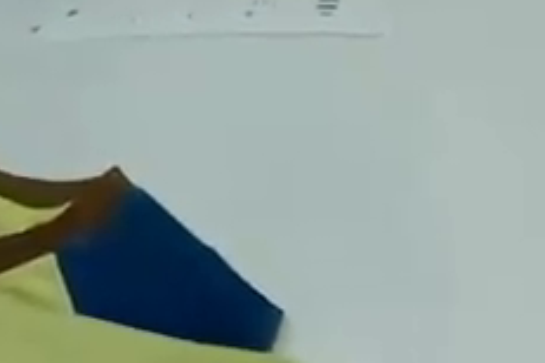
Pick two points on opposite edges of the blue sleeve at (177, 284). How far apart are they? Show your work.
Real size: about 4.0 cm
Endpoints: (141, 328), (210, 247)
Size in pixels = sqrt((210 - 141)^2 + (328 - 247)^2) = 106 px
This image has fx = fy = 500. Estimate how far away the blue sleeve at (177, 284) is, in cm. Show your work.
Depth = focal length * real size / size in pixels = 500 * 4.0 / 106 = 18.9 cm
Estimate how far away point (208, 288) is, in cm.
17.3
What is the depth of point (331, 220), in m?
0.188
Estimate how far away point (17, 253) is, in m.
0.199
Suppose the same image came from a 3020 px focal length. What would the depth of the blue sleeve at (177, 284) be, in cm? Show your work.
Depth = focal length * real size / size in pixels = 3020 * 4.0 / 106 = 114.0 cm
